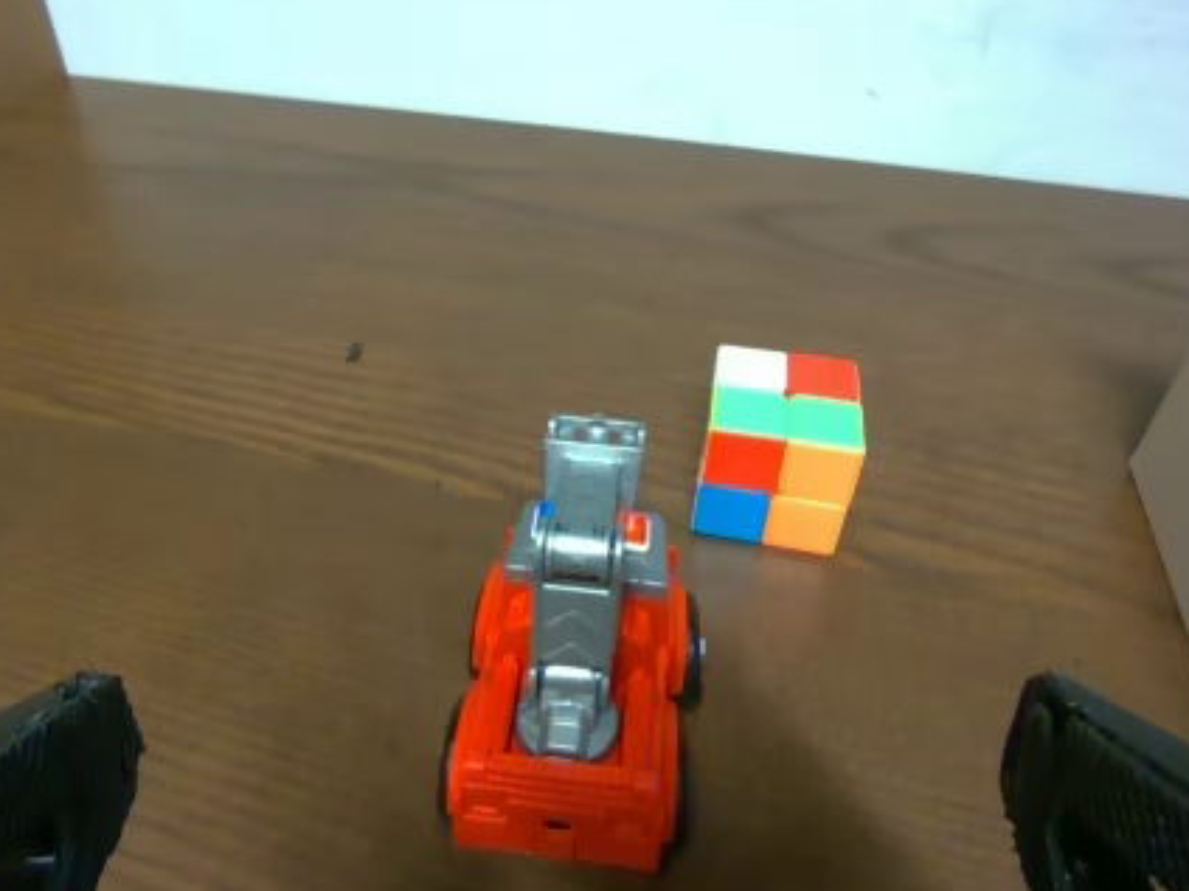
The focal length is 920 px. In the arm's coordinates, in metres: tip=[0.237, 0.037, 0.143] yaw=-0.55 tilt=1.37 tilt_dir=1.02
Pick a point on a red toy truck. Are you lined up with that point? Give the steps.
Red toy truck: at (577, 681)
Where the gripper would land if lowered straight down: below the image
Offset right in the image ≈ 0.009 m
Offset up in the image ≈ 0.072 m
Image right, in the arm's axes = (cos(yaw), sin(yaw)) = (cos(-0.55), sin(-0.55)) = (0.853, -0.523)
Image up, in the arm's axes = (-sin(yaw), cos(yaw)) = (0.523, 0.853)
Move = offset right × image right + offset up × image up = 0.009 × (0.853, -0.523) + 0.072 × (0.523, 0.853) = (0.045, 0.057) m
Goal = tip + move = (0.237, 0.037) + (0.045, 0.057) = (0.282, 0.094) m
Distance to move = √(0.045² + 0.057²) = 0.073 m
Lined up (within 0.02 m)? 0.073 ≥ 0.02, so no
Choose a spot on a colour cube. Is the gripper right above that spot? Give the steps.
Colour cube: at (780, 451)
Where the gripper would land if lowered straight down: below the image
Offset right in the image ≈ 0.075 m
Offset up in the image ≈ 0.168 m
Image right, in the arm's axes = (cos(yaw), sin(yaw)) = (cos(-0.55), sin(-0.55)) = (0.853, -0.523)
Image up, in the arm's axes = (-sin(yaw), cos(yaw)) = (0.523, 0.853)
Move = offset right × image right + offset up × image up = 0.075 × (0.853, -0.523) + 0.168 × (0.523, 0.853) = (0.152, 0.104) m
Goal = tip + move = (0.237, 0.037) + (0.152, 0.104) = (0.389, 0.141) m
Distance to move = √(0.152² + 0.104²) = 0.184 m
Lined up (within 0.02 m)? 0.184 ≥ 0.02, so no
